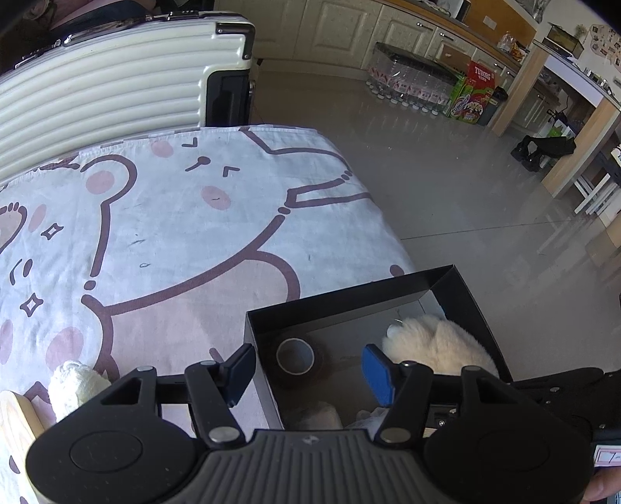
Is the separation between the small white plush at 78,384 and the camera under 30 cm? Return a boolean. True
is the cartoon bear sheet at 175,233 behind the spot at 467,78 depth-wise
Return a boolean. False
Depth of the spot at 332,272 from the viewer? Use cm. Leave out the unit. 29.9
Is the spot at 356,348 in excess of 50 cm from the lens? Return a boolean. False
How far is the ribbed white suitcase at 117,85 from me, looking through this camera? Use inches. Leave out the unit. 10.4
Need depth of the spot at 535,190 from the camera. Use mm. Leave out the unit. 1065
